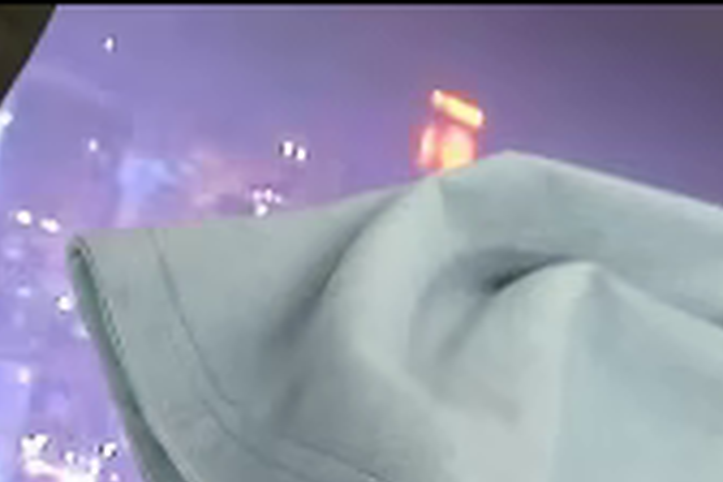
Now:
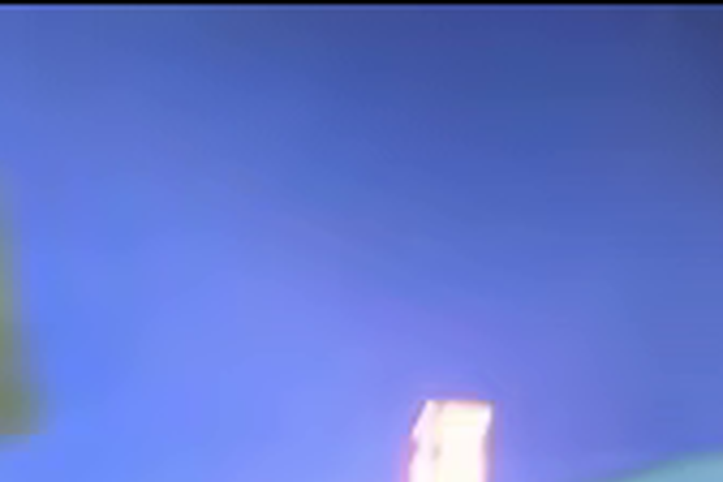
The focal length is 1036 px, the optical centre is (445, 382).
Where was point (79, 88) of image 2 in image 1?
out of view
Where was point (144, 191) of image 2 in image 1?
out of view
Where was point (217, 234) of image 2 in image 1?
out of view
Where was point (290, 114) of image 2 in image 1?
out of view
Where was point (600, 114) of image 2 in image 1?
out of view
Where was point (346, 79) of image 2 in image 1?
out of view
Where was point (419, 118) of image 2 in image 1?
out of view
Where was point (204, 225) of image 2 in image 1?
out of view
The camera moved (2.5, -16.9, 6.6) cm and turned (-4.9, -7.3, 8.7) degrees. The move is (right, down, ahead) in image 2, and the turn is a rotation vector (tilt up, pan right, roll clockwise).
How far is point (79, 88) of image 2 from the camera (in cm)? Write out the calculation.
Match in image 1: out of view, so can't triangulate
Depth by eye: about 26.8 cm
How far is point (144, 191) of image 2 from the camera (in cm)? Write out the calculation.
Match in image 1: out of view, so can't triangulate
Depth by eye: about 27.4 cm
